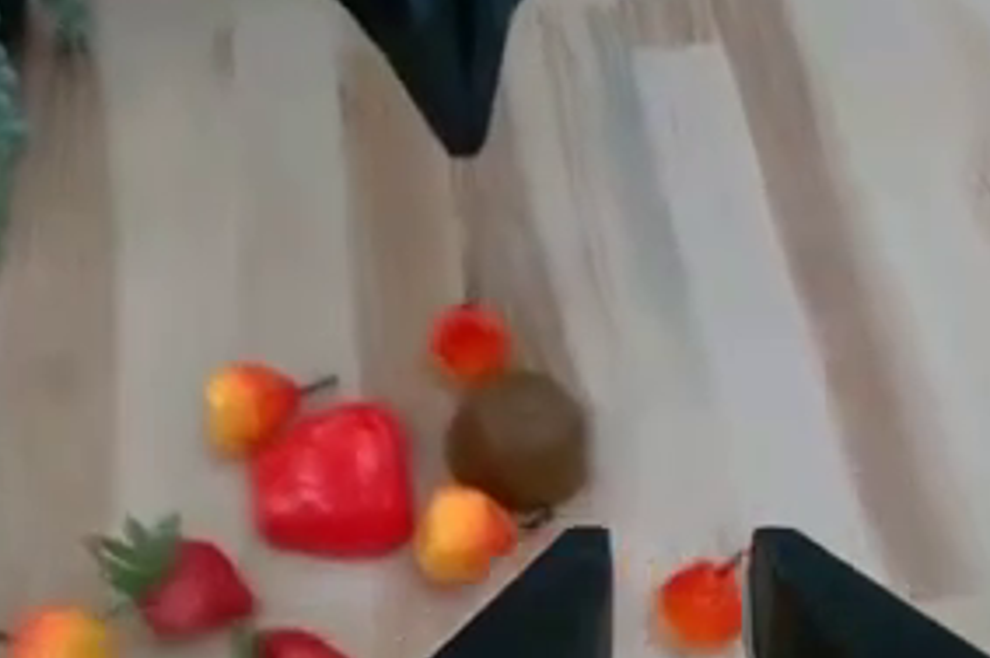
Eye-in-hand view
[request] In the camera's image, would moving the red fruit at pixel (330, 477) straight to the right head it toward the brown ball at pixel (522, 421)?
[reply] yes
[request] In a mirrored, selfie-style preview of this shot, which way from the brown ball at pixel (522, 421) is the red fruit at pixel (330, 477): left or right?
[reply] right
